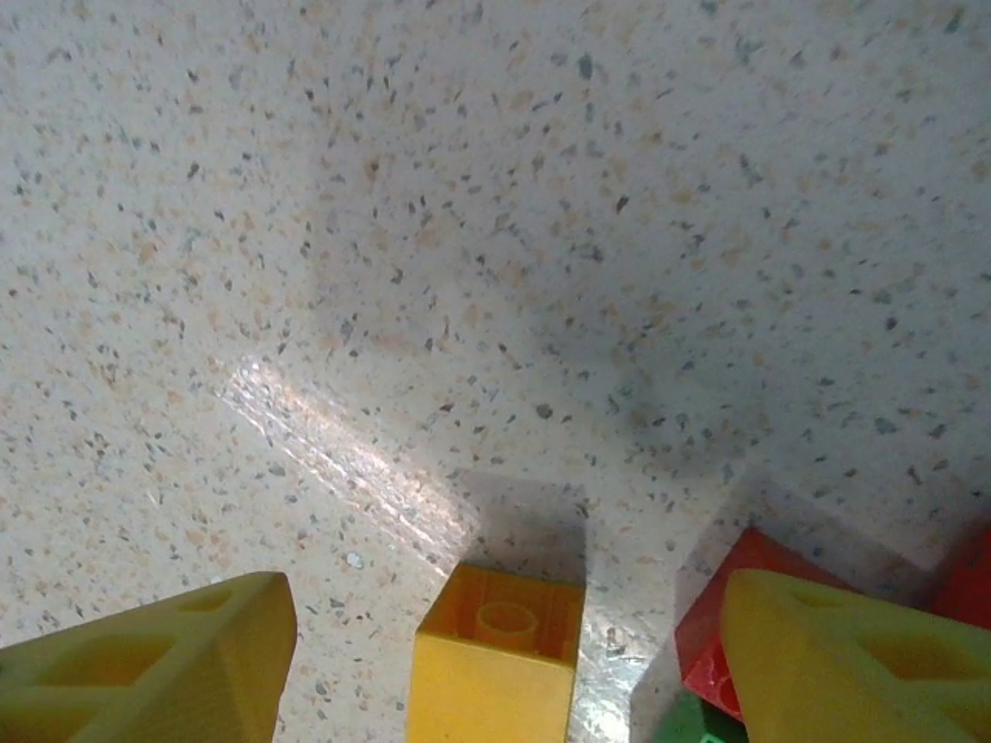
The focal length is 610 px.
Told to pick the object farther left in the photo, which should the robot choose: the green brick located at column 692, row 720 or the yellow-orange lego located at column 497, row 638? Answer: the yellow-orange lego
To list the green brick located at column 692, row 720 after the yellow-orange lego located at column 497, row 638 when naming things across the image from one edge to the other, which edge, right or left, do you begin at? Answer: left
